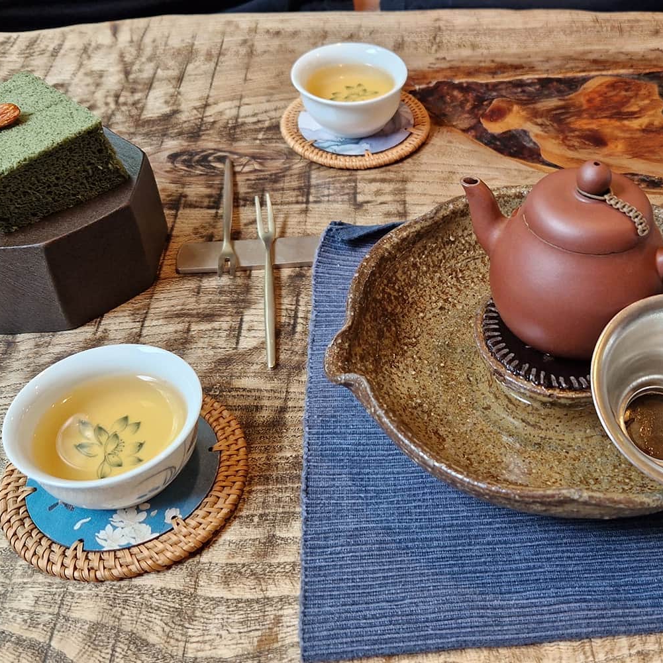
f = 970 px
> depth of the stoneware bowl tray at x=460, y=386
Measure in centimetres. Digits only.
42.4
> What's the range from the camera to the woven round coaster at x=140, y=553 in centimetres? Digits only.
37.5
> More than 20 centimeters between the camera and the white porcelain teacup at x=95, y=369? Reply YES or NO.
YES
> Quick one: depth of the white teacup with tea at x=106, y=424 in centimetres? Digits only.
38.8
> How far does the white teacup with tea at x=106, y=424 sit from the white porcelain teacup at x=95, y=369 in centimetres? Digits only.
2.5
